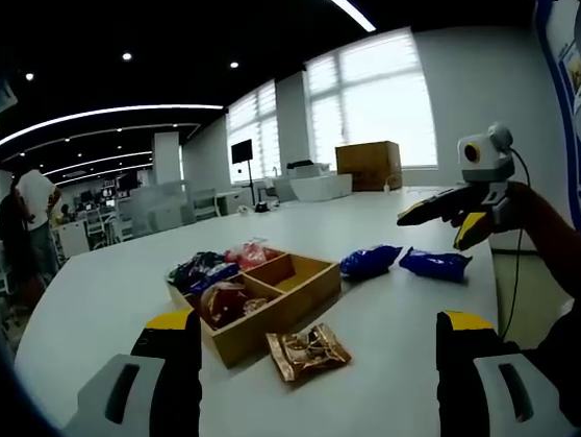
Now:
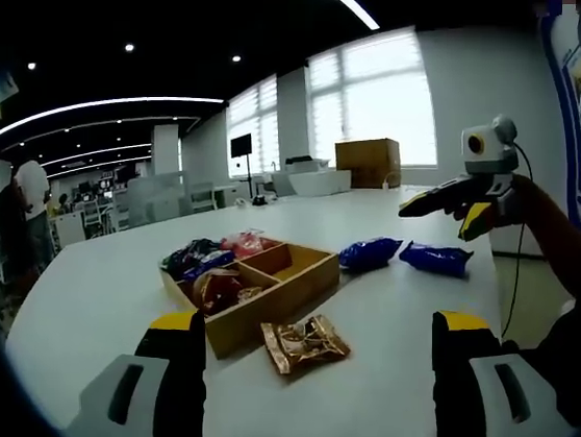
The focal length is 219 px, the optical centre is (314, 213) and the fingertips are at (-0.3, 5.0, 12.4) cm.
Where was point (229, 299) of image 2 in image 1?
[236, 311]
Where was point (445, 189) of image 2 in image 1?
[442, 197]
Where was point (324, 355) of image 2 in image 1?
[326, 362]
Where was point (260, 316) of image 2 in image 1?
[266, 327]
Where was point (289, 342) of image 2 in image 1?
[294, 351]
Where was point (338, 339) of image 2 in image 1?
[340, 347]
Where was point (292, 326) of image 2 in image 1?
[296, 335]
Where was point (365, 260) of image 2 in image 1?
[366, 268]
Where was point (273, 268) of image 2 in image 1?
[276, 279]
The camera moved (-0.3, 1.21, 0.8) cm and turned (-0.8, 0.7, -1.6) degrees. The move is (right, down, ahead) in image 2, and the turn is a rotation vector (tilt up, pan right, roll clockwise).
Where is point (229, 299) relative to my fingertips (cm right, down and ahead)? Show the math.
Same point in image 1: (236, 311)
Lens distortion: too large to triangulate
Estimated depth: about 21.2 cm
Right of the camera: about -9.2 cm
Down from the camera: about 9.4 cm
Offset = (right, down, depth) - fingertips = (-9.2, 9.4, 21.2) - (-0.3, 5.0, 12.4) = (-8.9, 4.4, 8.8) cm
Would the fingertips close on that exact spot? no
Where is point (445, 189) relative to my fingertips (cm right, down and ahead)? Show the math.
Same point in image 1: (442, 197)
Lens distortion: too large to triangulate
Estimated depth: about 26.7 cm
Right of the camera: about 18.4 cm
Down from the camera: about -3.3 cm
Offset = (right, down, depth) - fingertips = (18.4, -3.3, 26.7) - (-0.3, 5.0, 12.4) = (18.7, -8.3, 14.3) cm
Would the fingertips close on that exact spot? no
